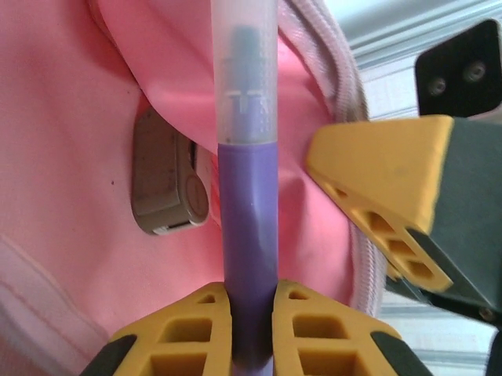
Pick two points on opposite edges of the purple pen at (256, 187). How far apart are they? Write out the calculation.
True span ≈ 1.5 cm
Endpoints: (219, 188), (278, 187)
Span in the image = sqrt((278 - 219)^2 + (188 - 187)^2) = 59 px
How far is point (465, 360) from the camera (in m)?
0.468
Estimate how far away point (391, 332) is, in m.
0.063
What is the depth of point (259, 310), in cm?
7.9
